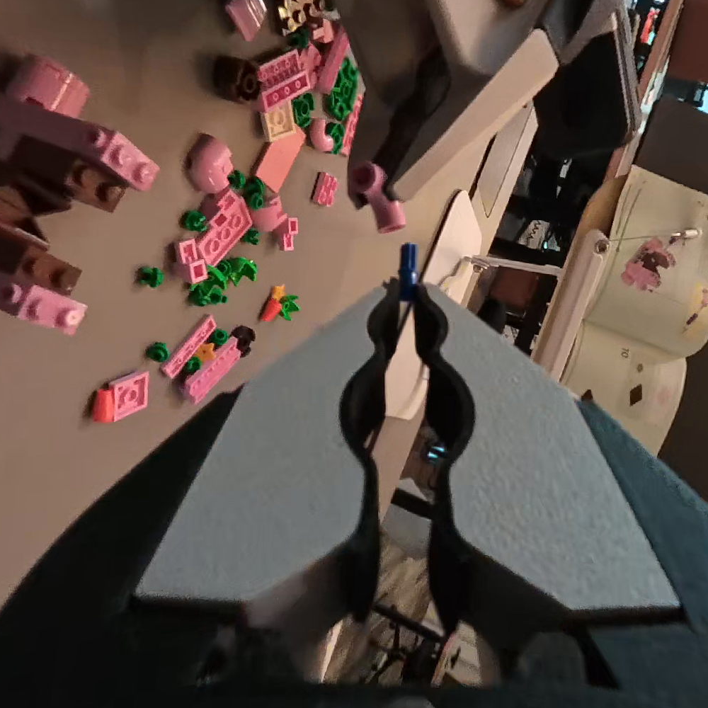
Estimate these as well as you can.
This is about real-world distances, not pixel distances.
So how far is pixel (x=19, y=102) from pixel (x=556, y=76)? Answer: Roughly 20.9 centimetres.
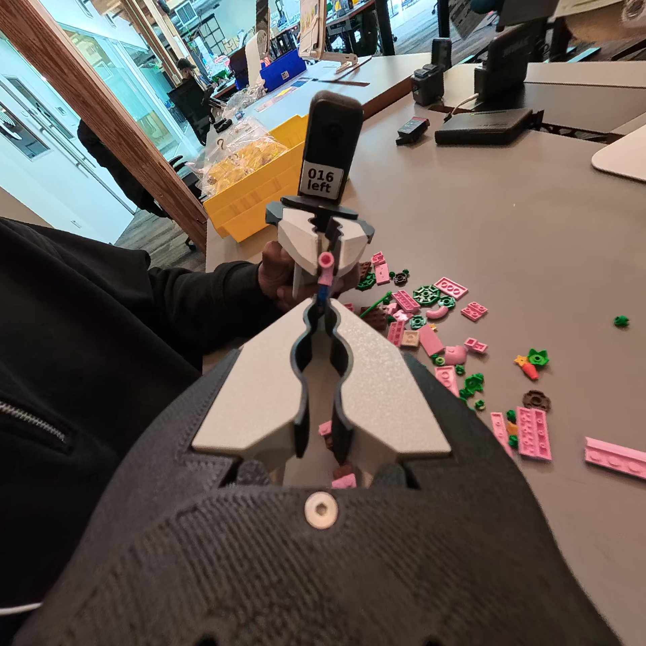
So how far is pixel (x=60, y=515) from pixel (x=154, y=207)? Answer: Roughly 247.0 centimetres.
